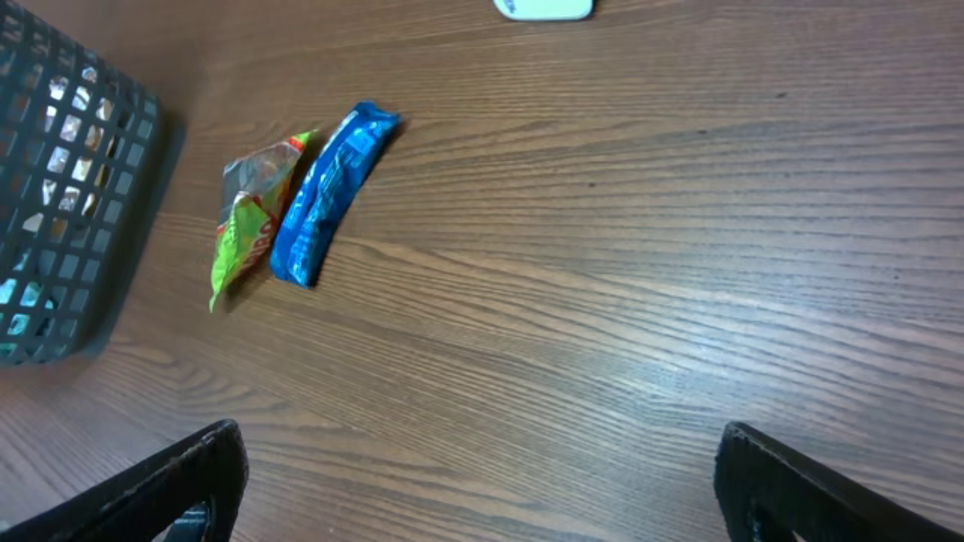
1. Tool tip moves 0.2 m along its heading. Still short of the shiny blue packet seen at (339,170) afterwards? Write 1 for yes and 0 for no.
1
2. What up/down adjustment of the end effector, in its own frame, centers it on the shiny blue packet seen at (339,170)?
For the arm to point straight at the shiny blue packet seen at (339,170), its up/down shift in gripper coordinates is 0.035 m down.
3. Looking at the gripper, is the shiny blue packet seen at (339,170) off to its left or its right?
For the shiny blue packet seen at (339,170), it's left.
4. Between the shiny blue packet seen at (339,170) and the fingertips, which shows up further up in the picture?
The shiny blue packet seen at (339,170) is further up in the picture.
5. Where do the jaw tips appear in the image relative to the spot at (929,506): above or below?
The jaw tips appear above the spot at (929,506) in the image.
